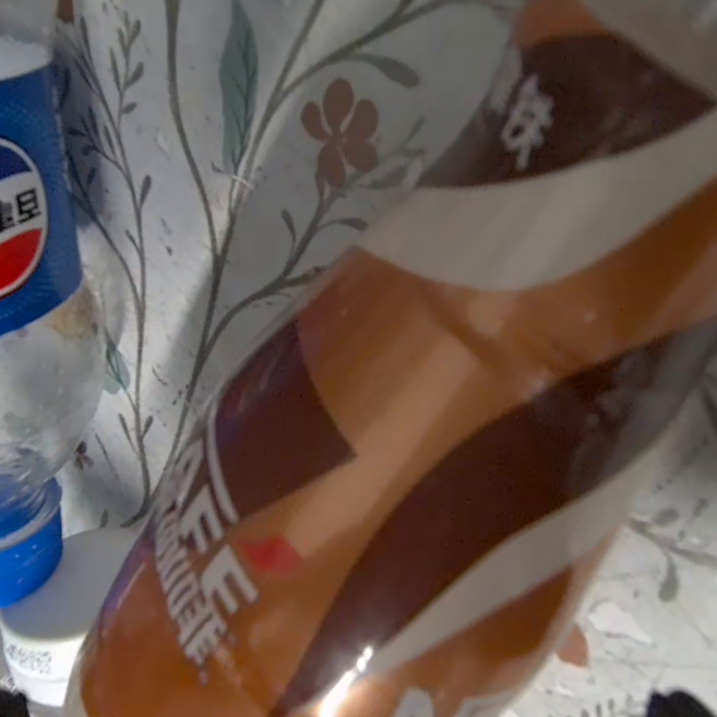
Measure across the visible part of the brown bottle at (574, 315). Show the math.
Real span: about 3.5 cm
Opposite edges: (411, 195), (686, 398)
Span in pixels = sqrt((686 - 411)^2 + (398 - 195)^2) = 342 px
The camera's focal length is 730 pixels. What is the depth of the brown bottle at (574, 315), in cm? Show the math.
Distance from the camera = focal length * real span / span in pixels = 730 * 3.5 / 342 = 7.5 cm
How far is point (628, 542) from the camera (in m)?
0.120
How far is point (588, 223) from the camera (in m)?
0.067
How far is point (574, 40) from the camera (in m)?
0.066
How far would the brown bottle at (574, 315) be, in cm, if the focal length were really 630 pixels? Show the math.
Distance from the camera = focal length * real span / span in pixels = 630 * 3.5 / 342 = 6.4 cm
